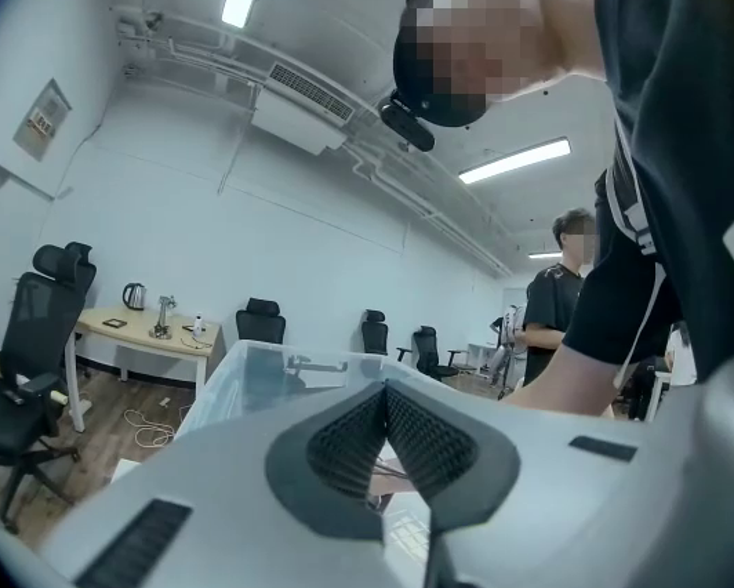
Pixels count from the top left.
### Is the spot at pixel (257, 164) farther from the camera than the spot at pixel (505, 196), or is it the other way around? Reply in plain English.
Of the spot at pixel (257, 164) and the spot at pixel (505, 196), the more remote from the camera is the spot at pixel (505, 196).

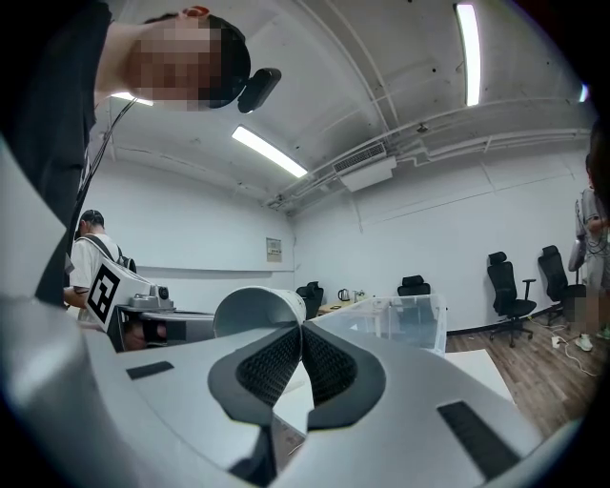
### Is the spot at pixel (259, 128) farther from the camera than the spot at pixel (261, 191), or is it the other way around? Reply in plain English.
Of the spot at pixel (259, 128) and the spot at pixel (261, 191), the more remote from the camera is the spot at pixel (261, 191).

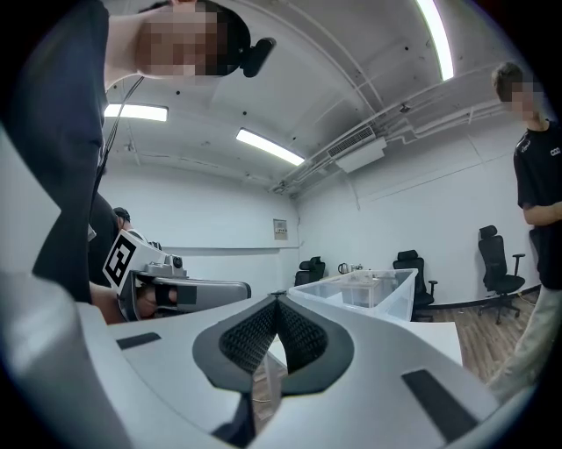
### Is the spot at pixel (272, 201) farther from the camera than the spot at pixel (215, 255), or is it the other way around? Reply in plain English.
Of the spot at pixel (272, 201) and the spot at pixel (215, 255), the more remote from the camera is the spot at pixel (272, 201).

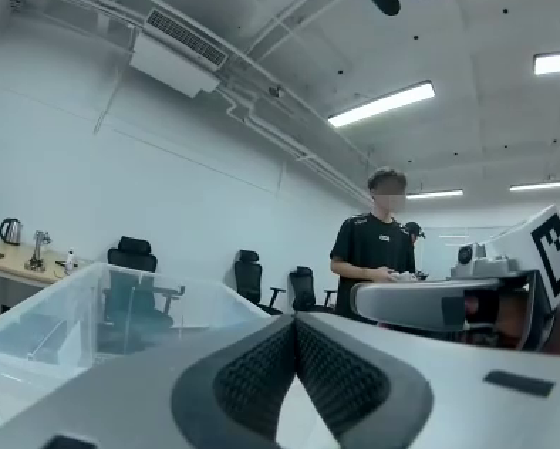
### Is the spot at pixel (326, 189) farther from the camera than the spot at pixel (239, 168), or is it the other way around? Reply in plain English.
Of the spot at pixel (326, 189) and the spot at pixel (239, 168), the more remote from the camera is the spot at pixel (326, 189).

